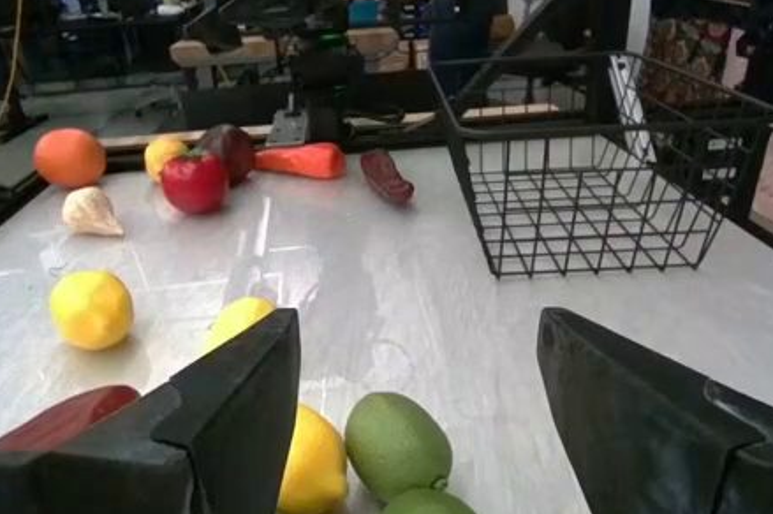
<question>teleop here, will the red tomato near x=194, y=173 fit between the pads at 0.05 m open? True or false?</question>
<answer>false</answer>
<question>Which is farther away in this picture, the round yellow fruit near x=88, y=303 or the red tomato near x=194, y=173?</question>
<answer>My answer is the red tomato.</answer>
